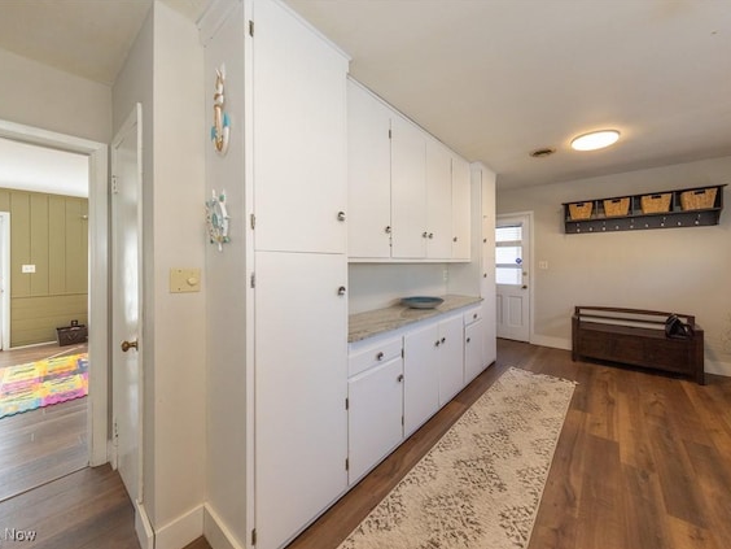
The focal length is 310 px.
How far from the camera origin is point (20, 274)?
4778mm

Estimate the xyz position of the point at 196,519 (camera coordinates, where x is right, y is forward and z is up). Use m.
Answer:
(-0.78, 1.47, -1.14)

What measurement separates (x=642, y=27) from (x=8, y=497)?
406 cm

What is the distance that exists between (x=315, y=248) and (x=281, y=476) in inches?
39.4

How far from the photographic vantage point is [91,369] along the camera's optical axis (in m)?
1.97

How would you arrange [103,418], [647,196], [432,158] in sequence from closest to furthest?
1. [103,418]
2. [432,158]
3. [647,196]

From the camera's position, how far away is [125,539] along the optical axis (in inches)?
58.1

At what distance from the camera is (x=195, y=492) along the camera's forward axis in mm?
1475

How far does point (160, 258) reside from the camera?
136 cm

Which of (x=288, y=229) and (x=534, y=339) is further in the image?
(x=534, y=339)

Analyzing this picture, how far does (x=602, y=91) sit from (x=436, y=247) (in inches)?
60.5

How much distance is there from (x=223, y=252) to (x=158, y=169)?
1.47ft

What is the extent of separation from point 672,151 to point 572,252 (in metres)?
1.50

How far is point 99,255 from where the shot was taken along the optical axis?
1945mm

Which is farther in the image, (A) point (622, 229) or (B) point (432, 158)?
(A) point (622, 229)

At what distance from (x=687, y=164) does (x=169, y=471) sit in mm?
5354

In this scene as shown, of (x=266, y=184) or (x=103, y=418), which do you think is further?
(x=103, y=418)

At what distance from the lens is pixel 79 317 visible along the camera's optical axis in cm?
523

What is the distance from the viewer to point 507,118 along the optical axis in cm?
235

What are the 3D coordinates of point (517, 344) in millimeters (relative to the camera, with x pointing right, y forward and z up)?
(2282, 4490, -1041)

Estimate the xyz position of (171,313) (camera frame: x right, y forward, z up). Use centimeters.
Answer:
(-85, 140, -17)

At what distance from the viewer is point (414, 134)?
243 centimetres

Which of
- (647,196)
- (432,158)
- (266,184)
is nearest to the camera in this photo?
(266,184)
